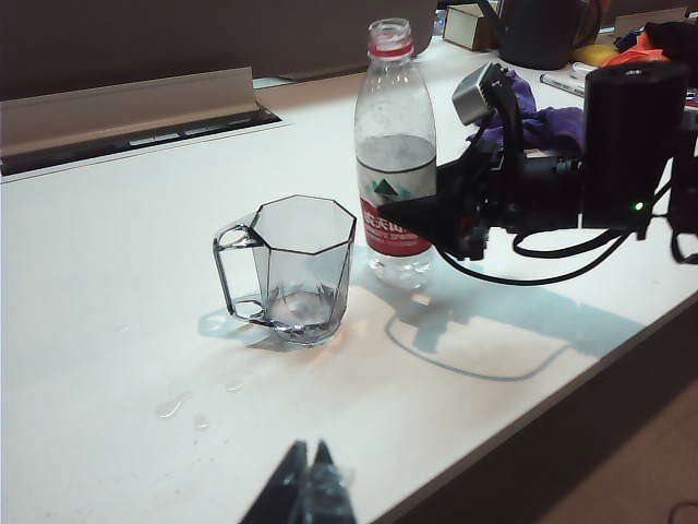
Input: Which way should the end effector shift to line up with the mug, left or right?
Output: left
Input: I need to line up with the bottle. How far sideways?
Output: 3.5 cm right or so.
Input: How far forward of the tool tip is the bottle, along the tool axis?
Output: 30.4 cm forward.
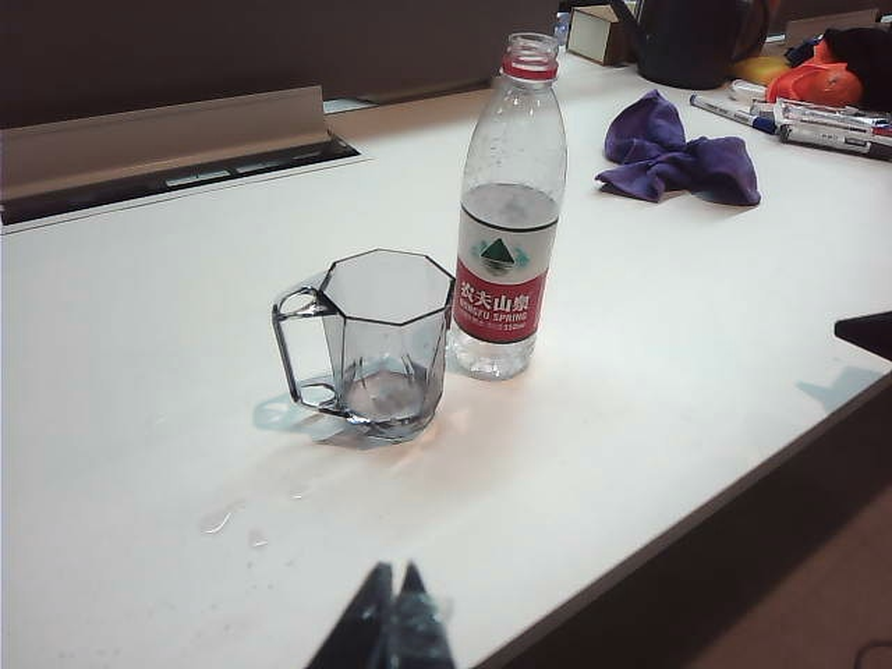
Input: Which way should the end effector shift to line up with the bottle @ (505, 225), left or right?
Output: right
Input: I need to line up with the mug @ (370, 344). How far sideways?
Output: 4.2 cm left or so.
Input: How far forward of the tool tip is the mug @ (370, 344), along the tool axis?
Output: 24.2 cm forward.
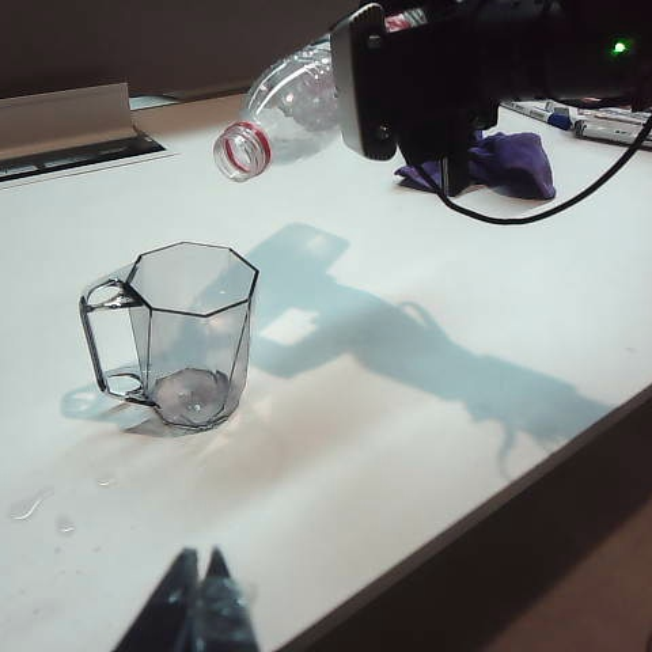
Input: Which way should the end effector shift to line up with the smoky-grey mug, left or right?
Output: left
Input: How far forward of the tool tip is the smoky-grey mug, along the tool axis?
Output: 24.2 cm forward.
